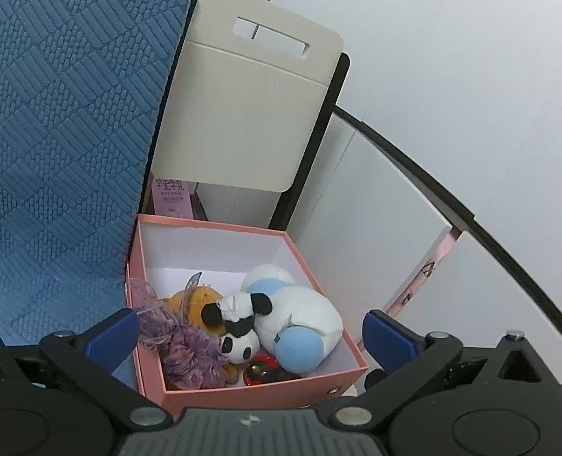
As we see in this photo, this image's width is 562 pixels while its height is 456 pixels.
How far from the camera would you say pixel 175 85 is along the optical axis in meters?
0.491

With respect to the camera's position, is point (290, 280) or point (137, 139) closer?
point (137, 139)

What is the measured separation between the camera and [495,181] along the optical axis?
472 mm

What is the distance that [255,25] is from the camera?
51.9 cm

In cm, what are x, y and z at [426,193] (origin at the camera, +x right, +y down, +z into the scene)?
(26.0, -6.3, 59.2)

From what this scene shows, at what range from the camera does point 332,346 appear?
0.478 metres

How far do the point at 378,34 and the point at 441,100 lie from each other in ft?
0.848

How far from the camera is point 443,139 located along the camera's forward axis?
56.1cm

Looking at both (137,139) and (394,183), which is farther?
(394,183)

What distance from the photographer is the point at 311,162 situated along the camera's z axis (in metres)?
0.693

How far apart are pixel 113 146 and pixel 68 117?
0.267 ft

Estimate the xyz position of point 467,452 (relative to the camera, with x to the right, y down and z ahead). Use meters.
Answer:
(0.035, 0.040, 0.047)

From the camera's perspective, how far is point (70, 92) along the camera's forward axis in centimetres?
38.6

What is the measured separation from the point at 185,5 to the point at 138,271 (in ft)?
1.256

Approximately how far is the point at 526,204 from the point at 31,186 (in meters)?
0.728

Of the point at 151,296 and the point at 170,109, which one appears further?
the point at 170,109

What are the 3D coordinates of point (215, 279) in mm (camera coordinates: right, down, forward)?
(-127, 100, 674)

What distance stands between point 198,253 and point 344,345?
0.315 m

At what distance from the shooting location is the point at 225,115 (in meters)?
0.561

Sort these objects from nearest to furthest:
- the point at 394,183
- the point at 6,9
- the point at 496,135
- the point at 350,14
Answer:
the point at 6,9, the point at 496,135, the point at 394,183, the point at 350,14

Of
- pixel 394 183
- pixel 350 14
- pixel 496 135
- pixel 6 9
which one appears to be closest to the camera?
pixel 6 9

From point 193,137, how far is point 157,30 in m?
0.199

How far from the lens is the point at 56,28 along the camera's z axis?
33.2 cm
